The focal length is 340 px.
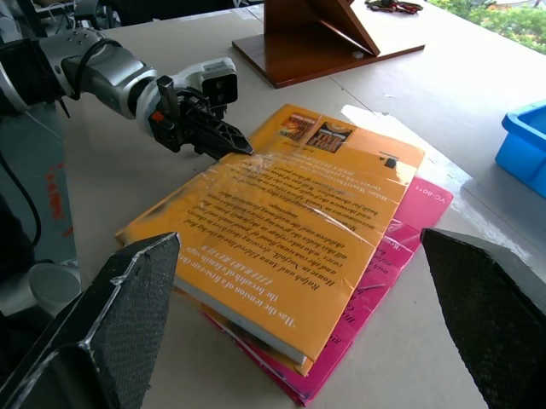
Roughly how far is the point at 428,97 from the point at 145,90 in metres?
0.387

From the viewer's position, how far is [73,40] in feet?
1.128

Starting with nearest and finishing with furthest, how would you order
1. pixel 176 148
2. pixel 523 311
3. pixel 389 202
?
pixel 523 311, pixel 389 202, pixel 176 148

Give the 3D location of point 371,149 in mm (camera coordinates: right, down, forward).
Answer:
(98, -52, 319)

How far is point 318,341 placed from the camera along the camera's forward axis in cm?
19.6

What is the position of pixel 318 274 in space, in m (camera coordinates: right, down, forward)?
(0.034, 0.047, 0.227)

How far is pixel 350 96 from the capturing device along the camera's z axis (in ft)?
1.582

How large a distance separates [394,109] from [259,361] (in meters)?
0.376

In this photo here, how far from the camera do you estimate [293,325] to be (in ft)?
0.665

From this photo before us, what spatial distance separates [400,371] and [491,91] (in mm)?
457

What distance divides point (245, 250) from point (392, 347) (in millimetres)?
128

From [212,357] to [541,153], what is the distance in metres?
0.371

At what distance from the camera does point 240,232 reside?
0.255m

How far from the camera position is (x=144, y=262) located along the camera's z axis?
0.261ft

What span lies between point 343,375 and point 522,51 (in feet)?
2.189

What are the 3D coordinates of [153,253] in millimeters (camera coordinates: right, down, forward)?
(-29, 12, 84)

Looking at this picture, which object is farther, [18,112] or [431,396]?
[18,112]

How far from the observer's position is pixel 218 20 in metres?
0.672

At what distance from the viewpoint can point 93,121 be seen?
43.0 cm

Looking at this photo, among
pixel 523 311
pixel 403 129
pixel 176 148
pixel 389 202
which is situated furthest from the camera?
pixel 403 129

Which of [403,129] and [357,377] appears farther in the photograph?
[403,129]

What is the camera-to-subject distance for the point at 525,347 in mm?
62

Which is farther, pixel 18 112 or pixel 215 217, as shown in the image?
pixel 18 112
